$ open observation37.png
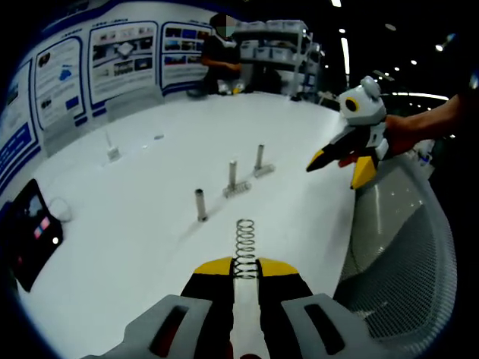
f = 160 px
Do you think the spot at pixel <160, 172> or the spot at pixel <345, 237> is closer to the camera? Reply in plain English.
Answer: Should be the spot at pixel <345, 237>.
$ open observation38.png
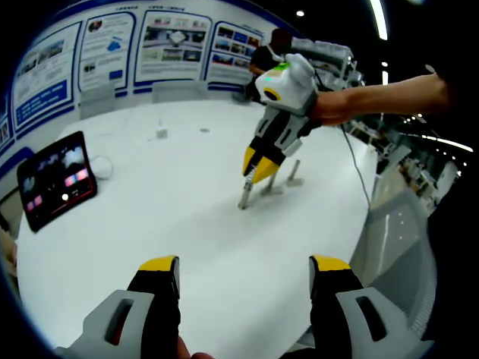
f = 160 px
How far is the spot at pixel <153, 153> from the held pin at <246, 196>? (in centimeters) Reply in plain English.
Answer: It's about 29.8cm.
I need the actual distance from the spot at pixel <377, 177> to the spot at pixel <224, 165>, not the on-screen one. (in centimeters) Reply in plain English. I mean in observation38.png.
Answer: I get 113.0cm.
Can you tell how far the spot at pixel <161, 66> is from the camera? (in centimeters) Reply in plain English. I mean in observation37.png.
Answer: 164.4cm, roughly.
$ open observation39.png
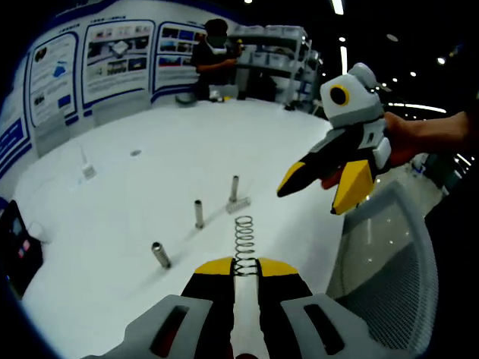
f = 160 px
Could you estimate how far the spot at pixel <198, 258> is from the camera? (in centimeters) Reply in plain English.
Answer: Close to 21.9cm.
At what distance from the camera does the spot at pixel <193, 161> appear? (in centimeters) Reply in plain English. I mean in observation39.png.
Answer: Somewhere near 43.4cm.
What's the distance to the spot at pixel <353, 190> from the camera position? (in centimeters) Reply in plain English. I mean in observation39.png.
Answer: Somewhere near 10.4cm.
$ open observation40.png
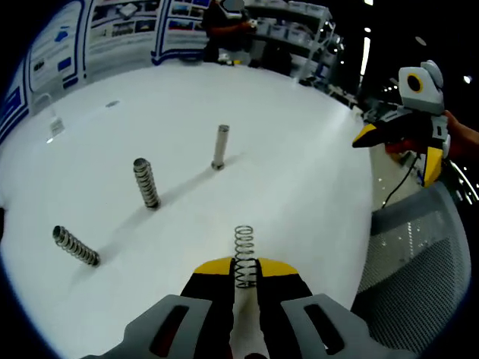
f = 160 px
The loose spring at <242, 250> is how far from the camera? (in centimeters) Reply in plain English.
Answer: About 13.7cm.
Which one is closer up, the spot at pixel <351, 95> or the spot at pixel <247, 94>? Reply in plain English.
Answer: The spot at pixel <247, 94> is nearer the lens.
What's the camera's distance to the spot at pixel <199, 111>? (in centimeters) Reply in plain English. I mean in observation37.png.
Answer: Looks like 76.5cm.
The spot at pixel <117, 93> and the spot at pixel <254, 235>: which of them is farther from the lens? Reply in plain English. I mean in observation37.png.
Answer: Probably the spot at pixel <117, 93>.
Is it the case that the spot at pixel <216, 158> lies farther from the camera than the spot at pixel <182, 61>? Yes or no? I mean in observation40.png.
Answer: no
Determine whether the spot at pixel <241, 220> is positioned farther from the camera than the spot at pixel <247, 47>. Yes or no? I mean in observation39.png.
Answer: no
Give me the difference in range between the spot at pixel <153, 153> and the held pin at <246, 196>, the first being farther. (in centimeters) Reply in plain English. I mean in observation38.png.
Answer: Something like 11.9cm.
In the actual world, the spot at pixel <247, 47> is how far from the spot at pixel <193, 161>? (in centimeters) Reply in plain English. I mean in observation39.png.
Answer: Straight line: 300.7cm.
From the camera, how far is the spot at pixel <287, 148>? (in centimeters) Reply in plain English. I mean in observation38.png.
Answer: 21.9cm from the camera.
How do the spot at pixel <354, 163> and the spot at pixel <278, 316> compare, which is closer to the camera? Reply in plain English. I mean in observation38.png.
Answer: The spot at pixel <278, 316>, by the look of it.
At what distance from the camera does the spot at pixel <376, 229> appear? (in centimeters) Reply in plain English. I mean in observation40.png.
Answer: Looks like 19.4cm.
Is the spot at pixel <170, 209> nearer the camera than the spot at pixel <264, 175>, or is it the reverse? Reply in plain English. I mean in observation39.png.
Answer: The nearer one is the spot at pixel <170, 209>.
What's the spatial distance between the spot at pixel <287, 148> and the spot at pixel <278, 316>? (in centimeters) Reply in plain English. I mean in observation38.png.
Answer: About 23.5cm, straight-line.
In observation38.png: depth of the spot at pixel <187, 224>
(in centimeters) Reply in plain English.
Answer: 25.0cm, roughly.
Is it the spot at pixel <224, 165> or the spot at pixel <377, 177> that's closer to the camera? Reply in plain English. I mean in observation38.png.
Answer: Should be the spot at pixel <224, 165>.
